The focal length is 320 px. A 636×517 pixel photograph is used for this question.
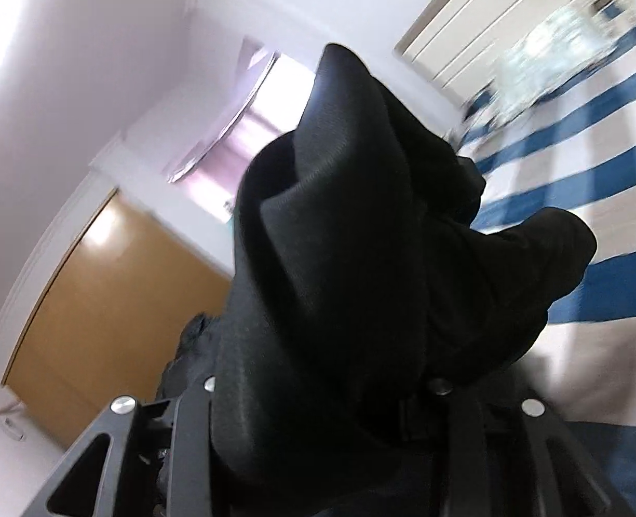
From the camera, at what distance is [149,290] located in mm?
1864

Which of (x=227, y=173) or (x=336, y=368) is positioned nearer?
(x=336, y=368)

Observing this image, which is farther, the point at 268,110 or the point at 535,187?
the point at 268,110

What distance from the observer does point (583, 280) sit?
0.446m

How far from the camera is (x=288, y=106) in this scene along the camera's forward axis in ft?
13.031

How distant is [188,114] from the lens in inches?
106.24

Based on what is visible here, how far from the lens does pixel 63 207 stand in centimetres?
206.9

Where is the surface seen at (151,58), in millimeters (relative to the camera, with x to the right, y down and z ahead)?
(-1412, -1645, 2009)

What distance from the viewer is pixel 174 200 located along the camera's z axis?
2.365 meters

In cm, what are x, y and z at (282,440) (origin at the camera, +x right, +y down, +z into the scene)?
(-0.8, 4.1, 6.3)

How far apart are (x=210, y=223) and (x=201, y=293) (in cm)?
69.4

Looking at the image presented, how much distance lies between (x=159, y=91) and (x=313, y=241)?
3.261m

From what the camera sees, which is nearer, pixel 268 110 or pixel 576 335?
pixel 576 335

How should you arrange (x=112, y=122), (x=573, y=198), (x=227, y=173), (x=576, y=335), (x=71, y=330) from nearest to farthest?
(x=576, y=335)
(x=573, y=198)
(x=71, y=330)
(x=112, y=122)
(x=227, y=173)

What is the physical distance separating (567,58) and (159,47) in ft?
9.128

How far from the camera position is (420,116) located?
6.074 ft

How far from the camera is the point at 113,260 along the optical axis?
182.0cm

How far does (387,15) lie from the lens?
1356mm

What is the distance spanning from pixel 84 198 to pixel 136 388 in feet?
5.345

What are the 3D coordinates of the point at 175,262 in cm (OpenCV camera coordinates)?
(-93.8, 3.4, 196.3)

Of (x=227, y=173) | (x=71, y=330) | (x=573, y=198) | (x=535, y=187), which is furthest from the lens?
(x=227, y=173)

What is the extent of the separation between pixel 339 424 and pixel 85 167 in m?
3.052

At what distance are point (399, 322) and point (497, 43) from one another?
170.7 centimetres
